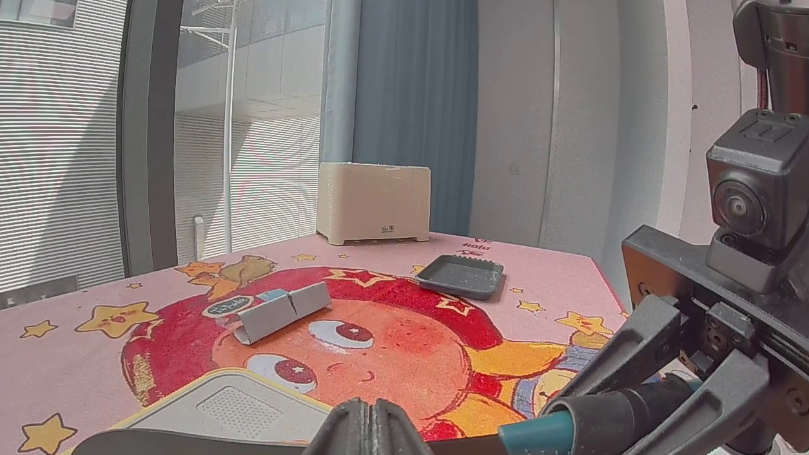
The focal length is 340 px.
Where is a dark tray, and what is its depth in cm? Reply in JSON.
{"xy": [462, 276], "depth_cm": 48.5}
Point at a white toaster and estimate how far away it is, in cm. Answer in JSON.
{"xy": [363, 201], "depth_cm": 64.9}
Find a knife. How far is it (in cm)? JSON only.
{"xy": [570, 438], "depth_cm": 8.2}
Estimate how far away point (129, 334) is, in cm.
26.5
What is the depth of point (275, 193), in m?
1.206
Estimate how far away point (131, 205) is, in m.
0.693
